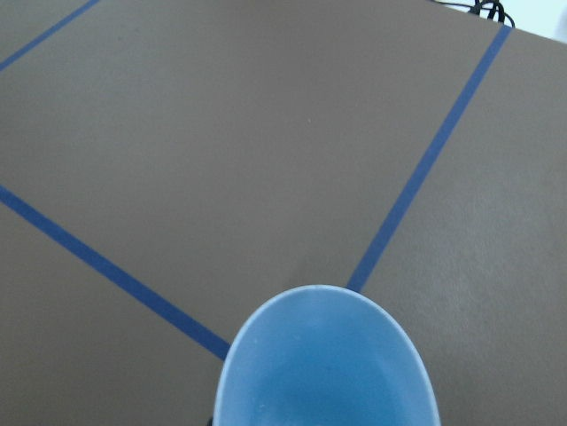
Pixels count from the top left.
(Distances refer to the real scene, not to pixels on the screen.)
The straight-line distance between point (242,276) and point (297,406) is 103 mm.
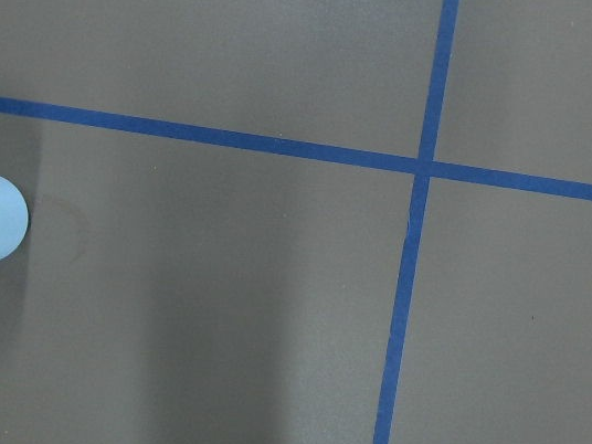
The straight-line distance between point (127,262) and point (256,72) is 148 mm.
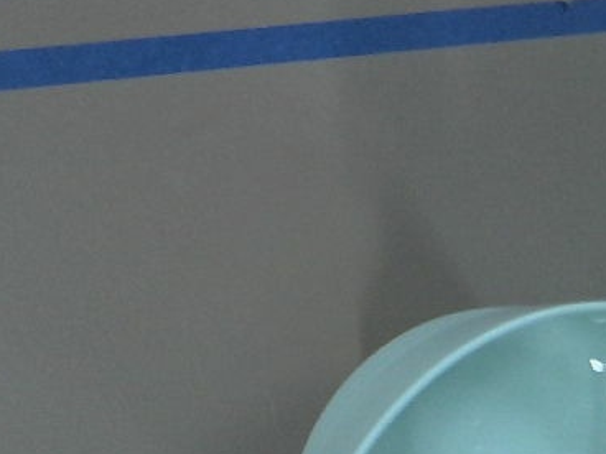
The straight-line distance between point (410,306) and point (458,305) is 14 mm.
